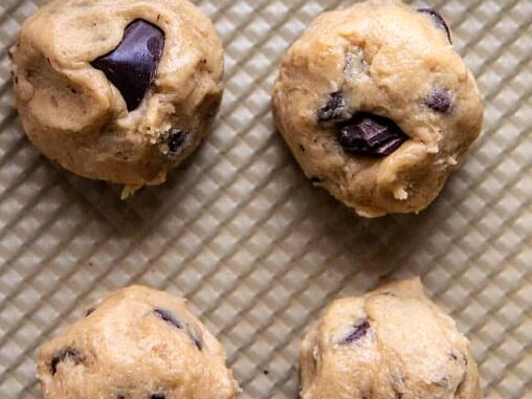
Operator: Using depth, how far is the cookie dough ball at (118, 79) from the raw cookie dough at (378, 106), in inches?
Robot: Approximately 2.2in.
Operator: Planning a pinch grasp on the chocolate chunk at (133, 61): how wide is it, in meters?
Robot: Approximately 0.011m.
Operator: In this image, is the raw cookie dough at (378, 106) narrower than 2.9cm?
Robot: No.
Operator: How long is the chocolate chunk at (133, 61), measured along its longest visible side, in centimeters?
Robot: Approximately 1.8cm.
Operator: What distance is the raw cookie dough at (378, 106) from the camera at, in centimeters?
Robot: Approximately 38.6cm.
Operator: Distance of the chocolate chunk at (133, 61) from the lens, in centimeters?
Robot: Approximately 38.8cm.
